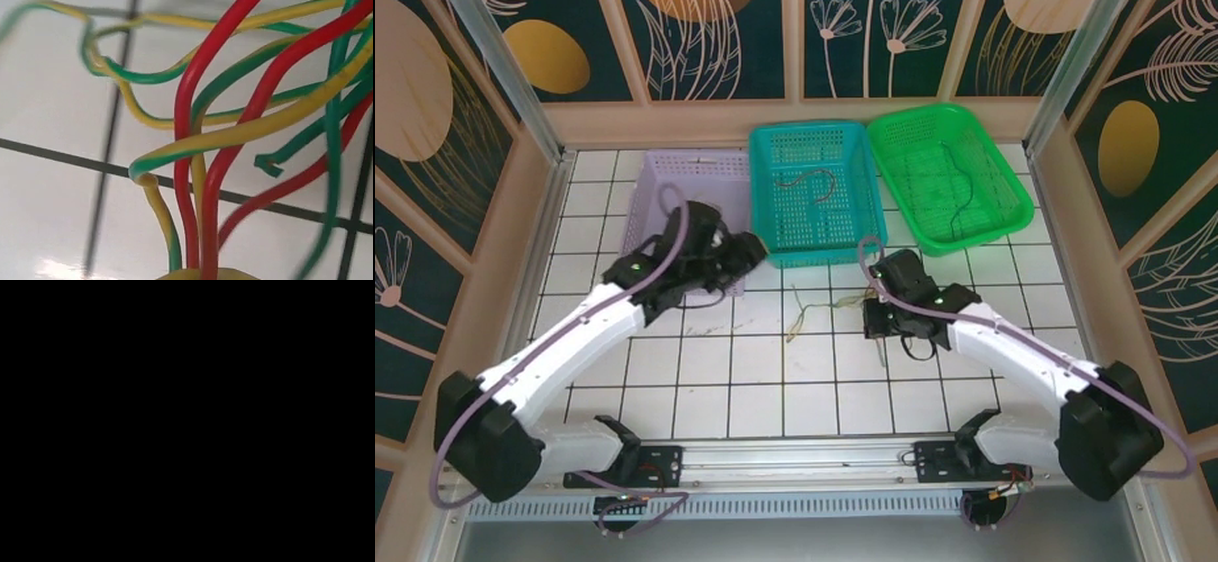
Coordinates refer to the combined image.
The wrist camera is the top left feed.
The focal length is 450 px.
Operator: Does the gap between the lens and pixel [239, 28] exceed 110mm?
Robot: Yep
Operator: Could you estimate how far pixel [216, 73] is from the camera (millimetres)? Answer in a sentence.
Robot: Pixel [216, 73] is at a depth of 172mm.
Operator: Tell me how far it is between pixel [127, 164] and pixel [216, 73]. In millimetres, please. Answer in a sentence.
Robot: The straight-line distance between pixel [127, 164] and pixel [216, 73] is 52mm.
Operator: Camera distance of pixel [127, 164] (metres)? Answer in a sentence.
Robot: The distance from the camera to pixel [127, 164] is 0.183m.
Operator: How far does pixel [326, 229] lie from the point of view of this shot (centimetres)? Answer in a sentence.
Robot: From the lens, pixel [326, 229] is about 16.2cm away.
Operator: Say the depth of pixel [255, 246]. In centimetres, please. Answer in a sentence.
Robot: Looking through the camera, pixel [255, 246] is about 17.0cm away.
